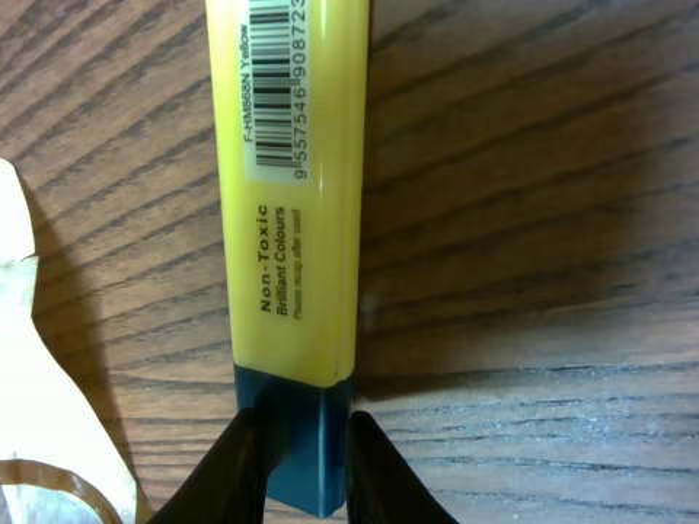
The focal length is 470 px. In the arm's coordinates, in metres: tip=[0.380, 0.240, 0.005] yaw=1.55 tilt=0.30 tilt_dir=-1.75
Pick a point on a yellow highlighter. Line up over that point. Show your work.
Yellow highlighter: at (287, 42)
Going straight down, the gripper lands at: (309, 433)
Gap right in the picture: about -0.003 m
Gap up in the picture: about 0.072 m
Picture right, in the arm's axes = (cos(yaw), sin(yaw)) = (cos(1.55), sin(1.55)) = (0.021, 1.000)
Picture up, in the arm's axes = (-sin(yaw), cos(yaw)) = (-1.000, 0.021)
Move = gap right * picture right + gap up * picture up = -0.003 * (0.021, 1.000) + 0.072 * (-1.000, 0.021) = (-0.072, -0.001) m
Target = tip + move = (0.380, 0.240) + (-0.072, -0.001) = (0.308, 0.239) m
Distance to move = sqrt((-0.072)^2 + (-0.001)^2) = 0.072 m
Lined up to begin with (within 0.02 m)? 0.072 >= 0.02, so no
